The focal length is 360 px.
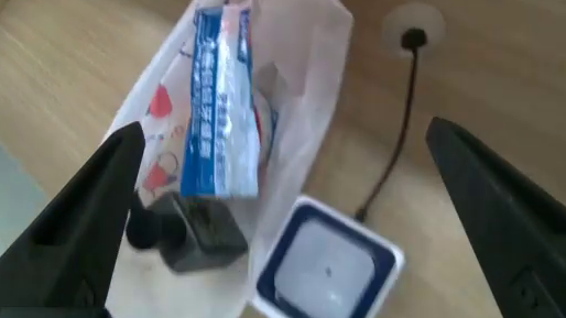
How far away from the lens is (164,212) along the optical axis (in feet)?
0.861

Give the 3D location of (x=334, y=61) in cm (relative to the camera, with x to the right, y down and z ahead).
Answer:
(4.5, -8.9, 32.5)

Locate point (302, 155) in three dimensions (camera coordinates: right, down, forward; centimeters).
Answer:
(1.6, -0.3, 31.0)

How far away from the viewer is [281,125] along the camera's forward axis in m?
0.317

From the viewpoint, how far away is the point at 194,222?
0.879 feet

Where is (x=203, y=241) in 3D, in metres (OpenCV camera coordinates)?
(-0.060, 0.061, 0.264)

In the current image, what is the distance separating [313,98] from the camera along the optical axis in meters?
0.318

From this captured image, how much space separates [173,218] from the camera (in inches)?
10.30

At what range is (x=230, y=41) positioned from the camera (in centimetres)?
26.7

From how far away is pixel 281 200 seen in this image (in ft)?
1.009

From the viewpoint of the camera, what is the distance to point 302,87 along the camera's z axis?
1.056 feet

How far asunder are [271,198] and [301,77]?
0.367 ft

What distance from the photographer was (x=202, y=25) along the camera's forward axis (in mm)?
267
